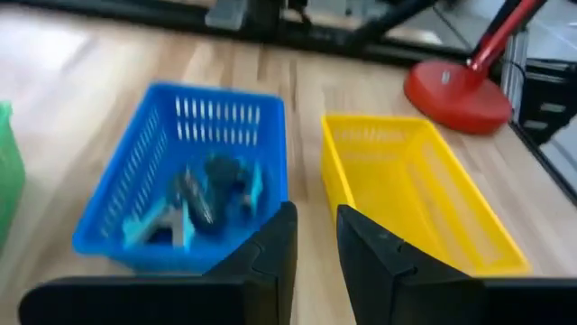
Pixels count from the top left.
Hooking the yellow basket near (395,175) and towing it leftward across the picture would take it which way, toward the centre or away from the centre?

toward the centre

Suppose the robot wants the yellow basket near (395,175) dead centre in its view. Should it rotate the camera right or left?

right

